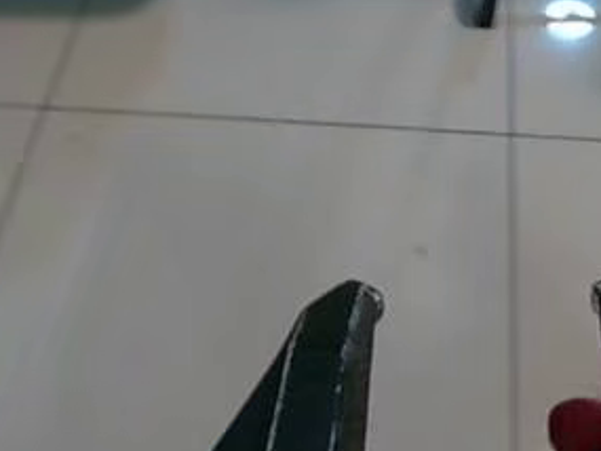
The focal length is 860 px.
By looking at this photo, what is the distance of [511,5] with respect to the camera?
1.071 m

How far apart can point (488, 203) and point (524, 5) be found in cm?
31.3

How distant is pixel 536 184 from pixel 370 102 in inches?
8.64

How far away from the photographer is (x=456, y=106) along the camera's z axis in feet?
3.248

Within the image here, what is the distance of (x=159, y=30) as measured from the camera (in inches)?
42.53

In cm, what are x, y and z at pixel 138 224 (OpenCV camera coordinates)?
(-16.8, -0.2, 93.9)

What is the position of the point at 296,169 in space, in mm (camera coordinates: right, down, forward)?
(-2, -63, 959)

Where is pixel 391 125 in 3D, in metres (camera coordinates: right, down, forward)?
(0.106, -0.116, 0.983)

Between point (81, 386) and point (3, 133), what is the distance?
0.323m

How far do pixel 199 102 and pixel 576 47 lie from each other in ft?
1.535

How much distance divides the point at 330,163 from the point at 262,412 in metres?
0.884

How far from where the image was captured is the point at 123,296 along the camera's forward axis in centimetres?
89.9

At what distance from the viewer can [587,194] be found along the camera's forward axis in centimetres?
91.7

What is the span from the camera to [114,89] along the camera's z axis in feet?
3.397

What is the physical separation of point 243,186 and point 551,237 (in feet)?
1.115

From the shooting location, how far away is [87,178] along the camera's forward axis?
38.33 inches

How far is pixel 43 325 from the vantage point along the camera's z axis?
0.892 m

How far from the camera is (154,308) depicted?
89.0 cm
